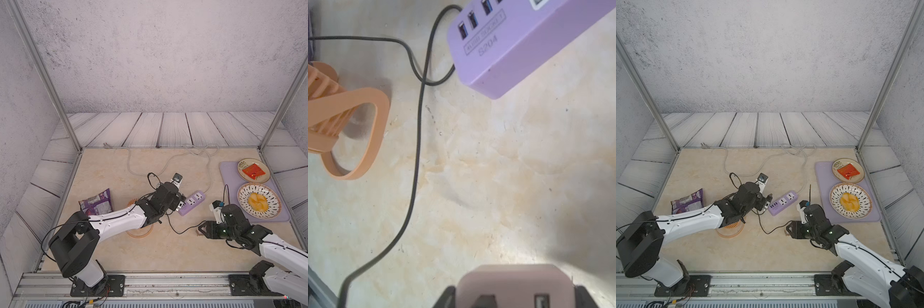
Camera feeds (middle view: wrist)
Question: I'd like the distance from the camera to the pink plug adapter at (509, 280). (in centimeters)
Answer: approx. 7.8 cm

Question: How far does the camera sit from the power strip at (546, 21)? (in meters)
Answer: approx. 0.114 m

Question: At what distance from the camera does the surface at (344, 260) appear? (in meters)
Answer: approx. 0.309 m

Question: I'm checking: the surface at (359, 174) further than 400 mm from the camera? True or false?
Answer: false

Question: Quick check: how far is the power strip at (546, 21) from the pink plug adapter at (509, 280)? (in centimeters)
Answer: approx. 11.1 cm

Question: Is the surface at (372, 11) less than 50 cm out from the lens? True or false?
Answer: true

